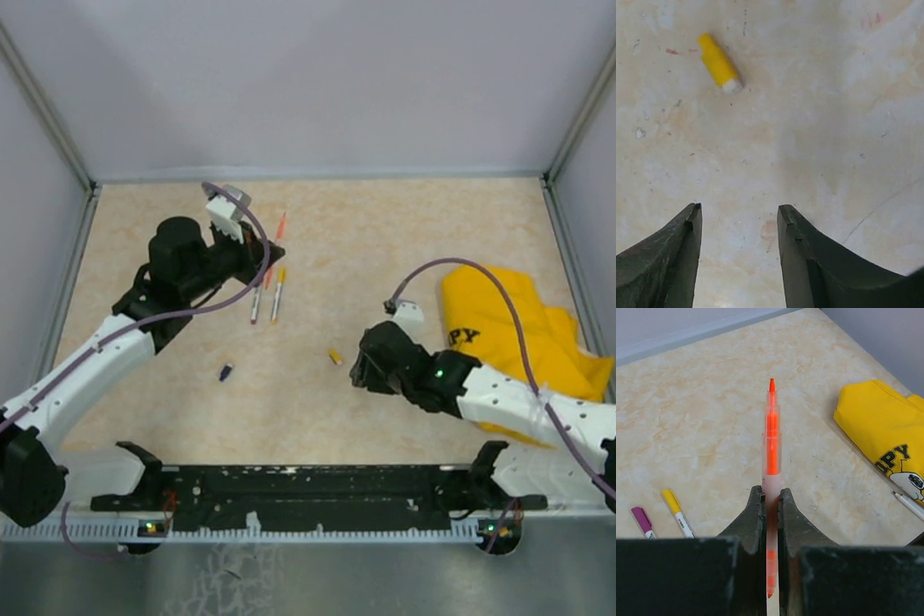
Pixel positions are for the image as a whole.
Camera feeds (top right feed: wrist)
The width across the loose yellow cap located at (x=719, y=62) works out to 1.5 cm.
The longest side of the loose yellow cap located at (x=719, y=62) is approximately 4.3 cm.
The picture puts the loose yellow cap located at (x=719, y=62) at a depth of 20.8 cm.
